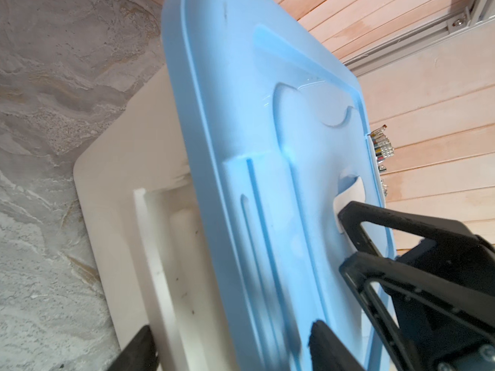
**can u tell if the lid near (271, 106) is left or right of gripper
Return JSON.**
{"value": "right"}

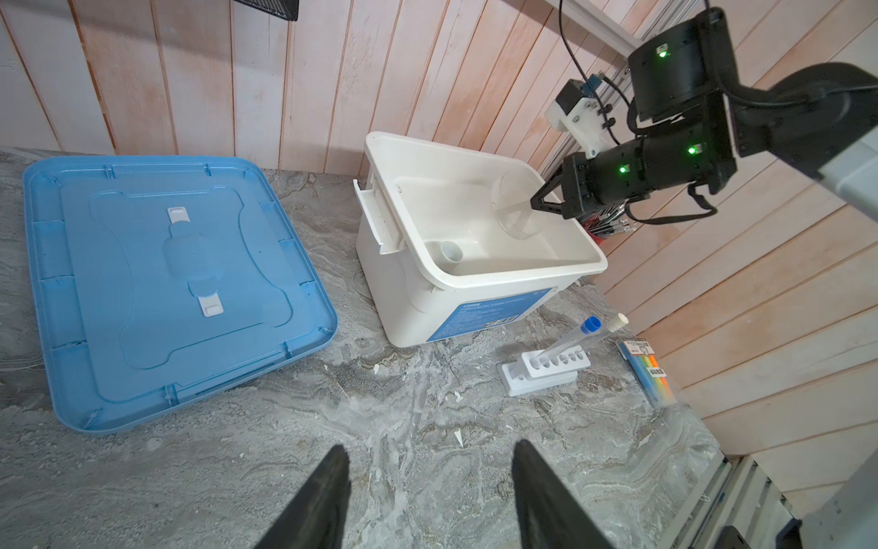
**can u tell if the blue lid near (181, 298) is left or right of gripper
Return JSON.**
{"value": "left"}

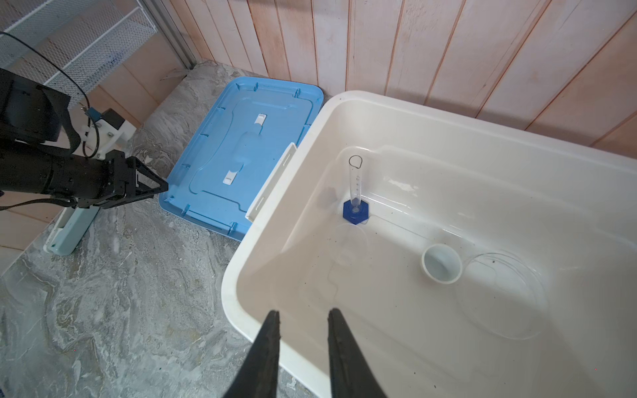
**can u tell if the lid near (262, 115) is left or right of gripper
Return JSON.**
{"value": "left"}

